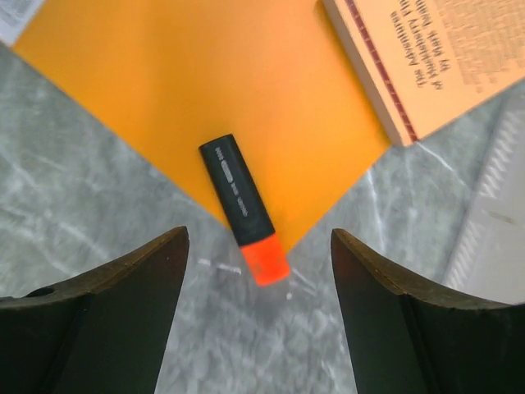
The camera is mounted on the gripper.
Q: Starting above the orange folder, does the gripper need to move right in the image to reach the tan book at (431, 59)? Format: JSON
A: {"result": "yes"}
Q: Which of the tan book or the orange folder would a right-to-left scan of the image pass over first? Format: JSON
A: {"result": "the tan book"}
